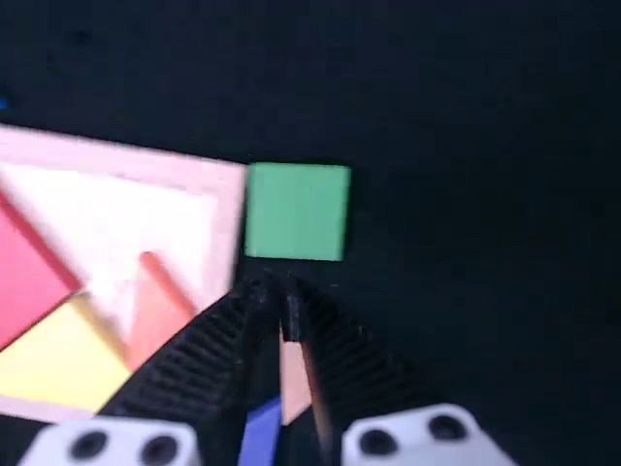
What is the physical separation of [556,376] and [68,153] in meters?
0.218

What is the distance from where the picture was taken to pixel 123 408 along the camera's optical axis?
3.23 inches

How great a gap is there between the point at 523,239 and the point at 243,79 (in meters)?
0.126

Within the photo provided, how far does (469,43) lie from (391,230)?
74 millimetres

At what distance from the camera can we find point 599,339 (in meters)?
0.185

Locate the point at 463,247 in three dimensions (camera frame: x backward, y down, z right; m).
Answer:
(-0.178, 0.008, 0.064)

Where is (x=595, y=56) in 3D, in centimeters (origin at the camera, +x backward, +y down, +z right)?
(-15.9, -6.1, 10.5)

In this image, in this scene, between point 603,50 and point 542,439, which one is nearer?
point 603,50

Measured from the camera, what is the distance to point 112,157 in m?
0.165

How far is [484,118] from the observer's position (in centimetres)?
16.6

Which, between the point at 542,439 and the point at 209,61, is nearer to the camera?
the point at 209,61

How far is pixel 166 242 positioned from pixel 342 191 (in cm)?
7.2

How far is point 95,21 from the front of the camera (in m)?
0.164

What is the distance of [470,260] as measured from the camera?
17.9 centimetres

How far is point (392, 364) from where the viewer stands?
0.310 ft

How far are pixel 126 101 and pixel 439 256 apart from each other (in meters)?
0.137

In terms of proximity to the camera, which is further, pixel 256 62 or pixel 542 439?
pixel 542 439

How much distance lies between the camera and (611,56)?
0.159 m

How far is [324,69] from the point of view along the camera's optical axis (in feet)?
0.539

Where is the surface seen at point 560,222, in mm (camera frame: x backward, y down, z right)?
(-174, -1, 100)

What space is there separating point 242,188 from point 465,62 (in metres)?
0.094
